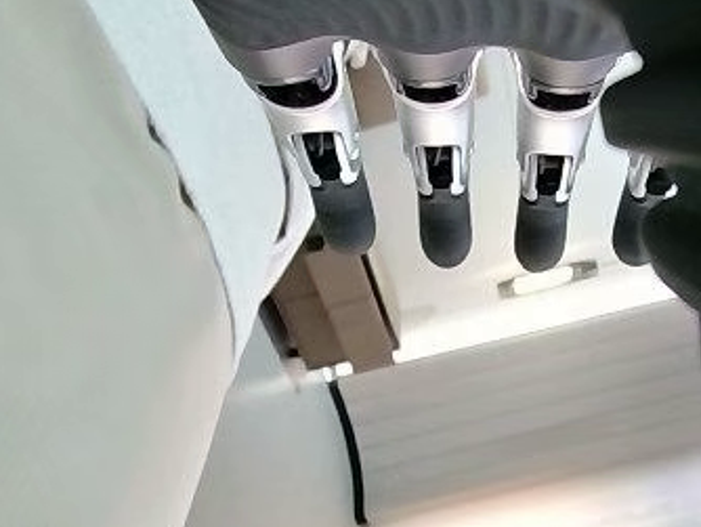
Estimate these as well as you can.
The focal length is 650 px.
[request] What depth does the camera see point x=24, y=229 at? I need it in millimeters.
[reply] 344
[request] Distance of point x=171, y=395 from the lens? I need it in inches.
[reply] 17.4
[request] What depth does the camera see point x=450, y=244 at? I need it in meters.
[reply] 0.189
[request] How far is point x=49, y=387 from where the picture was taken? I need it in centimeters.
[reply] 32.3
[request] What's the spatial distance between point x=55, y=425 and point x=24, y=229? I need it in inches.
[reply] 3.6
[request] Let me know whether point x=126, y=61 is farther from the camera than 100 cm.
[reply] No.
